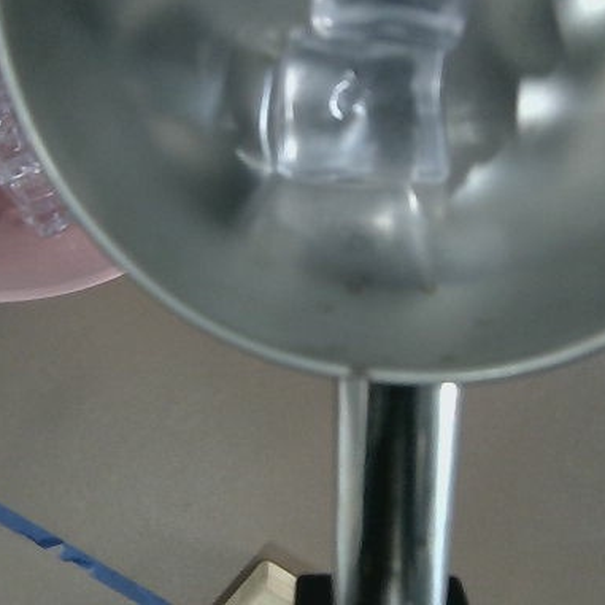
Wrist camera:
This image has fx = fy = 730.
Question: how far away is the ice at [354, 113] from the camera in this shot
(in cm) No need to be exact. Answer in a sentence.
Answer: The distance from the camera to the ice at [354, 113] is 12 centimeters.

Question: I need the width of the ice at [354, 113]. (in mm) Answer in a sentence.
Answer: The true width of the ice at [354, 113] is 28 millimeters.

